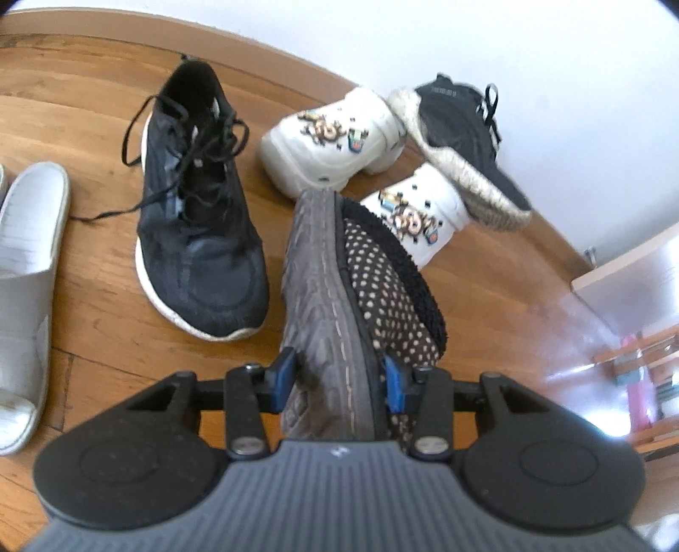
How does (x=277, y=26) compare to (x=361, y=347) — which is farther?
(x=277, y=26)

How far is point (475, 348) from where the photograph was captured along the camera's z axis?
1.299 feet

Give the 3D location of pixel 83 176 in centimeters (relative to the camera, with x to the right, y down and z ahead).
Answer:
(-26.2, -10.7, 22.6)

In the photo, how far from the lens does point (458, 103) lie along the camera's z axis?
265 mm

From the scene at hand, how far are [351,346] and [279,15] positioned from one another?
43.4cm

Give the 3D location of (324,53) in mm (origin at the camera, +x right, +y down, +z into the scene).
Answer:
(-23, -323, 361)

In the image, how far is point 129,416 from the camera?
6.1 centimetres

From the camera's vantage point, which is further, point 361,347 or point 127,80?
point 127,80

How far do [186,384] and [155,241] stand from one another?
167 mm

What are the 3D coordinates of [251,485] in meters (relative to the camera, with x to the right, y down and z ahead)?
(-0.017, 0.039, 0.048)

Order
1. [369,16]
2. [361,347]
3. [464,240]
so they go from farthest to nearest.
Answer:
[464,240] → [369,16] → [361,347]

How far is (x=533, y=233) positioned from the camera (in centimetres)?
65.6

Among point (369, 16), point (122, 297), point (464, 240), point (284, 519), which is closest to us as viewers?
point (284, 519)

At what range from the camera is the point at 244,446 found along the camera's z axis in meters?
0.06

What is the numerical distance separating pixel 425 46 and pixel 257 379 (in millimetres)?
463

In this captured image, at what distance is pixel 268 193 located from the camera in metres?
0.32

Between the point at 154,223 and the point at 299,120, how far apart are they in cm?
17.0

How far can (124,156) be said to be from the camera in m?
0.25

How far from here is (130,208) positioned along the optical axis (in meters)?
0.24

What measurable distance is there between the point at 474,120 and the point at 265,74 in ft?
1.02

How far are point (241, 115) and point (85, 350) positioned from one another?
12.75 inches

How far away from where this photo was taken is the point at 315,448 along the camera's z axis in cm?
6.1

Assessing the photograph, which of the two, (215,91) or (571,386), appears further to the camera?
(571,386)
